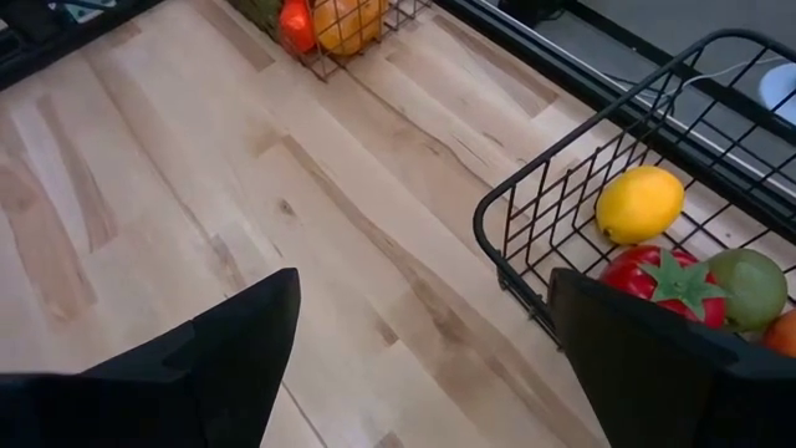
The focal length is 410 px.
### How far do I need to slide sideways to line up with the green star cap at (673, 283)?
15.4 centimeters to the right

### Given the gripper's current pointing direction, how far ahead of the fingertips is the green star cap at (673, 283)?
around 11.5 centimeters

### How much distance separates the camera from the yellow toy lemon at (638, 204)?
around 28.3 centimeters

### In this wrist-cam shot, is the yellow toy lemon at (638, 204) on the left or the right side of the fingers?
right

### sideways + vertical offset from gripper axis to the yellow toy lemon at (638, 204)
16.0 centimeters to the right, 3.2 centimeters down

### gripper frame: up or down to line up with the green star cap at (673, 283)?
down

